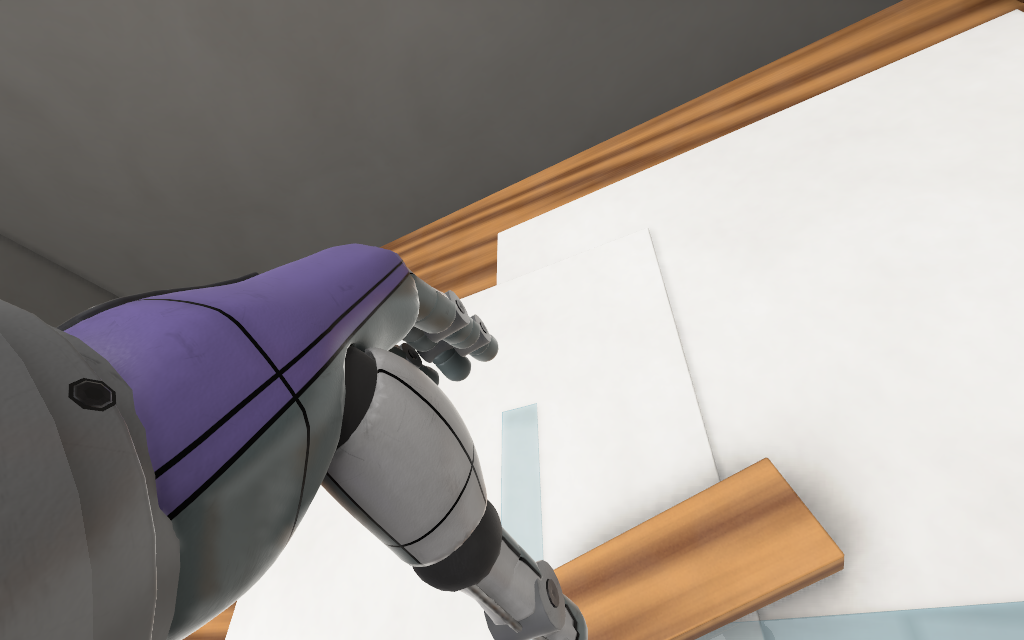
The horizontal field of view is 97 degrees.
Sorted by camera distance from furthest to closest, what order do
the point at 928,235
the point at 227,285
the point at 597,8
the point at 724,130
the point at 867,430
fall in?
the point at 597,8 → the point at 724,130 → the point at 928,235 → the point at 867,430 → the point at 227,285

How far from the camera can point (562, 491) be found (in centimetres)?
49.0

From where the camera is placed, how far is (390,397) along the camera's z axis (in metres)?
0.09

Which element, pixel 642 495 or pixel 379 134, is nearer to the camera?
pixel 642 495

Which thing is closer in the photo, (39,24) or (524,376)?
(524,376)

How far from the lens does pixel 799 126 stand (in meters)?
0.61

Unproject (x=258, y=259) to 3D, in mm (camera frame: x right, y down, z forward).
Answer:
(-1005, -240, 1807)

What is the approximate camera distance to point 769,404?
0.44m

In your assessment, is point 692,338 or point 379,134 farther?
point 379,134

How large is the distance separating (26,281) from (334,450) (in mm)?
2448

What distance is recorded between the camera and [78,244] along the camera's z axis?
5.713 feet

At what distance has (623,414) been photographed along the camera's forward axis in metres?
0.50

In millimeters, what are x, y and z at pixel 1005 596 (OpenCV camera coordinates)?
(329, 184, 304)

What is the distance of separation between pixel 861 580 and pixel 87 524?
1.512 ft

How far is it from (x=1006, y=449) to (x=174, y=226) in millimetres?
2135

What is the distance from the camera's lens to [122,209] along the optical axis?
1612 mm

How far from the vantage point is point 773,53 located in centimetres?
121.5

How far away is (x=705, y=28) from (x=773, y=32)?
0.587 ft

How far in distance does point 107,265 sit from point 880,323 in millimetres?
2429

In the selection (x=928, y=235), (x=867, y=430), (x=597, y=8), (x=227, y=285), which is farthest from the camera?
(x=597, y=8)

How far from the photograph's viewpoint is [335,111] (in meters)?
1.34

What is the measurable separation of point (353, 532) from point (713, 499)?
0.46 metres

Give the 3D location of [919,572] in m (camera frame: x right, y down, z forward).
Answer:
(0.295, 0.183, 0.329)
